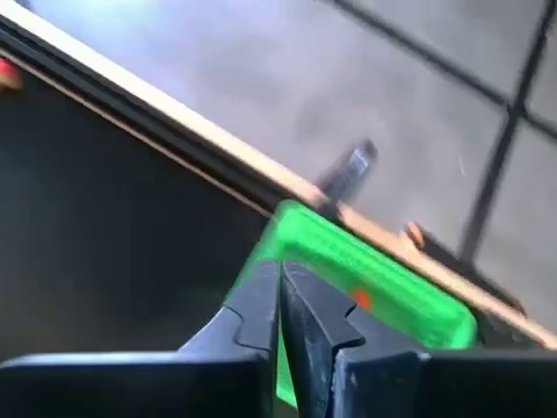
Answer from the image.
Prompt: I need to know which of the spot at (482, 20) and the spot at (176, 29) is farther from the camera.
A. the spot at (482, 20)
B. the spot at (176, 29)
Response: A

Prompt: Find the distance between the spot at (482, 20) and the spot at (176, 29).
A. 2.49 m
B. 7.30 m
C. 4.26 m
D. 1.45 m
Response: D

Prompt: How far away from the viewer does the spot at (527, 264) sit?
A. 2.64 m
B. 1.49 m
Response: B

Prompt: Is the spot at (0, 268) further back in the scene than the spot at (237, 16)?
A. Yes
B. No
Response: B

Prompt: In this picture, how far from the camera is the spot at (120, 38)?
A. 1.32 m
B. 0.72 m
Response: A

Prompt: Give me the depth of the spot at (460, 225).
A. 2.87 m
B. 0.38 m
C. 1.46 m
D. 0.75 m
Response: C

Prompt: Can you measure the spot at (0, 268) to the spot at (460, 225)?
A. 1.06 m
B. 1.50 m
Response: B

